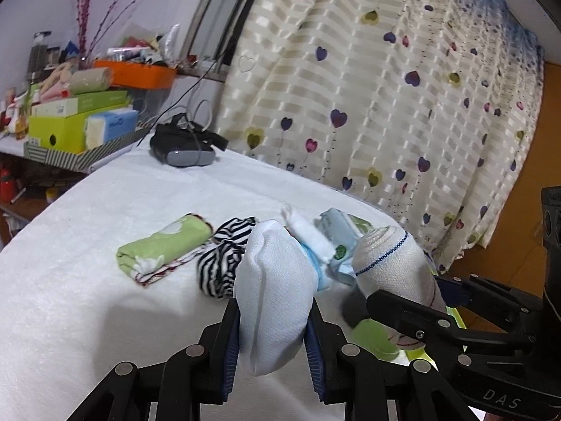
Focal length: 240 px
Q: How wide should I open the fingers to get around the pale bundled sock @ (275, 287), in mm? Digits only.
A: 35
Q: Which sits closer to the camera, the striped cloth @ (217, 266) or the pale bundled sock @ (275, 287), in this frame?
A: pale bundled sock
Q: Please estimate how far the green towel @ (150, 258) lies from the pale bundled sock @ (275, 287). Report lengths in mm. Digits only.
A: 160
